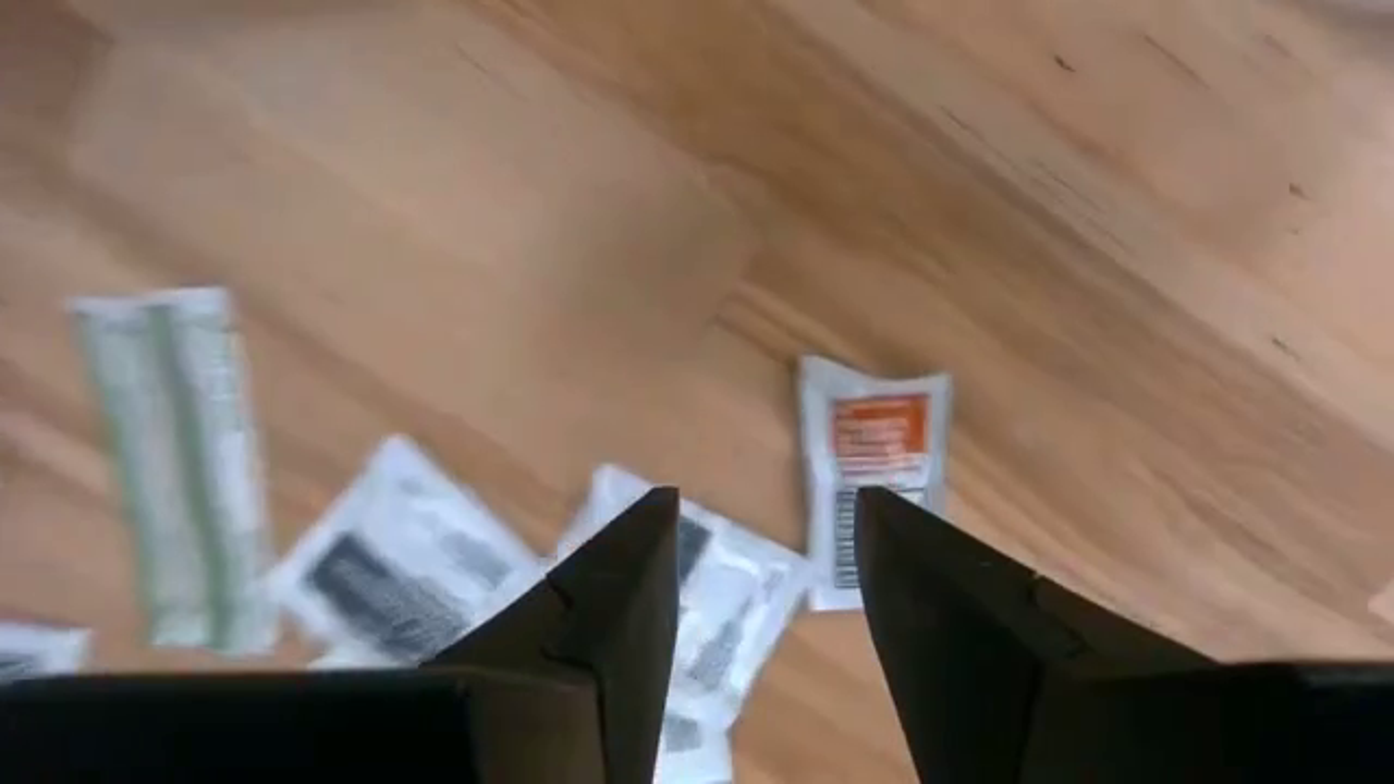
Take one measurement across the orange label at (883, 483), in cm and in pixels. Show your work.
True size ≈ 3.3 cm
Edges: (804, 483), (946, 483)
Size in pixels = 946 - 804 = 142 px
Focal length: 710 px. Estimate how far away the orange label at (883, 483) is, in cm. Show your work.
Depth = focal length * true size / size in pixels = 710 * 3.3 / 142 = 16.5 cm
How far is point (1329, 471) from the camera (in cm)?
16.3
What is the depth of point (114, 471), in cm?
16.5
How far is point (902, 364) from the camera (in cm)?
15.8
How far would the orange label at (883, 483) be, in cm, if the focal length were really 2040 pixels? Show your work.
Depth = focal length * true size / size in pixels = 2040 * 3.3 / 142 = 47.4 cm
